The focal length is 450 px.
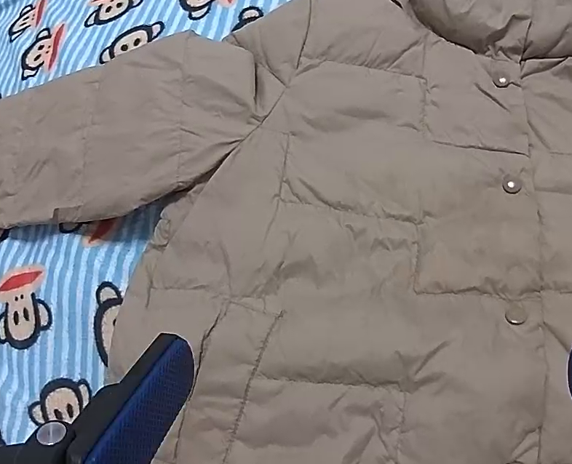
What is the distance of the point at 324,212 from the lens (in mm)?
313

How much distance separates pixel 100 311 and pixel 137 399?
0.286 meters

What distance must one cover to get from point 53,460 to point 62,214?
33.5 centimetres

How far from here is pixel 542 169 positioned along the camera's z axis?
0.304m

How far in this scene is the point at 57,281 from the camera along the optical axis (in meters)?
0.362

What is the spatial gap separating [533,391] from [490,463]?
0.171 feet

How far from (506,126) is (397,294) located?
0.554 ft

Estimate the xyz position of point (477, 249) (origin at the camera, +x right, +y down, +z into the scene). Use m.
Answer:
(0.126, 0.013, 0.280)

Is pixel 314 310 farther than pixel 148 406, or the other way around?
pixel 314 310

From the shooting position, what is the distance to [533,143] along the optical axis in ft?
1.034

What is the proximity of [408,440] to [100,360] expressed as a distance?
9.70 inches

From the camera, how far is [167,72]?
36.7cm

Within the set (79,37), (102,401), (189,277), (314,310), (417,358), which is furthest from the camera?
(79,37)

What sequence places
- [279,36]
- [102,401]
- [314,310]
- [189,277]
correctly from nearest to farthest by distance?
[102,401] < [314,310] < [189,277] < [279,36]

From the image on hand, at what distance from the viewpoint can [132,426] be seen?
0.087m

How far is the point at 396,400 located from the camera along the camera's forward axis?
0.247m

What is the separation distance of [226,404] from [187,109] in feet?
0.740

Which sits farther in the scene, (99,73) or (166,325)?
(99,73)

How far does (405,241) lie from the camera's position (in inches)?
11.70

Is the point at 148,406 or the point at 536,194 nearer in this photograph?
the point at 148,406

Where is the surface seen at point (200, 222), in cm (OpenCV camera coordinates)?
(-6.4, -0.6, 32.9)

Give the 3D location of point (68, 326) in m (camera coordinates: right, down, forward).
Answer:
(-0.191, 0.081, 0.352)

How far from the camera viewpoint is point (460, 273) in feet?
0.907
